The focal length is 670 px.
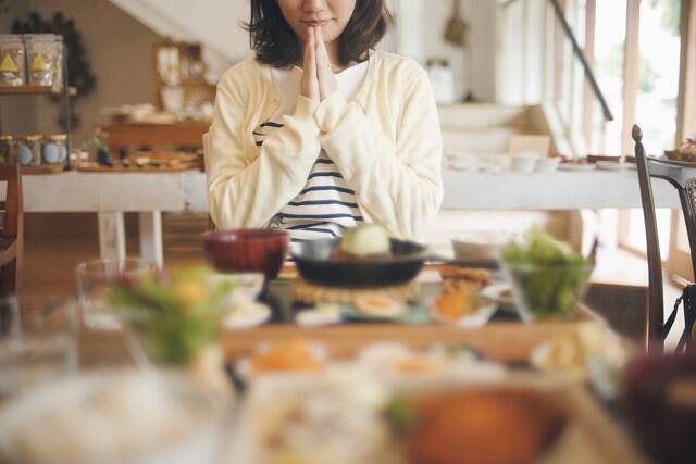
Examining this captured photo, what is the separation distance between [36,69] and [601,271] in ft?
10.7

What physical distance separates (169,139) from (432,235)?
2151 mm

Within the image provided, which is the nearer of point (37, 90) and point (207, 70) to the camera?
point (37, 90)

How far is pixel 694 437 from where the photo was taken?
1.52ft

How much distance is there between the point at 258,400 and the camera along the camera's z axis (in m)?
0.52

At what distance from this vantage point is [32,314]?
0.73 metres

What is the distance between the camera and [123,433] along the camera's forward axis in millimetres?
423

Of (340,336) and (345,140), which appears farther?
(345,140)

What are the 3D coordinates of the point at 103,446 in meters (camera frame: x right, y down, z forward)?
(-0.15, 0.13, 0.41)

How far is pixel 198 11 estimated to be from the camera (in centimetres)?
470

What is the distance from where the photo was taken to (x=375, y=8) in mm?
1604

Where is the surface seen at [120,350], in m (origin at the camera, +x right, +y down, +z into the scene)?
(-0.21, 0.11, 0.61)

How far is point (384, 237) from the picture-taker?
974 millimetres

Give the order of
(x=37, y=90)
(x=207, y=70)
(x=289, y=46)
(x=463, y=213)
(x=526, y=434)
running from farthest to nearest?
(x=207, y=70), (x=463, y=213), (x=37, y=90), (x=289, y=46), (x=526, y=434)

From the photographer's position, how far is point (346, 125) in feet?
4.50

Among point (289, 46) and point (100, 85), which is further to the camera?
point (100, 85)

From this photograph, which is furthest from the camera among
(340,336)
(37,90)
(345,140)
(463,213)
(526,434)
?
(463,213)

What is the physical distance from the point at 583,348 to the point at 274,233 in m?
0.54

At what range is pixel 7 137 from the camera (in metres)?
2.60

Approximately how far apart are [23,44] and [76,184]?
588 mm

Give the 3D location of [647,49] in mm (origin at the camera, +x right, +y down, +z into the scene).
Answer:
(2039, -1243, 4543)

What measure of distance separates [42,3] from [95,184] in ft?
19.0

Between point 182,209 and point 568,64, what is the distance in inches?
170
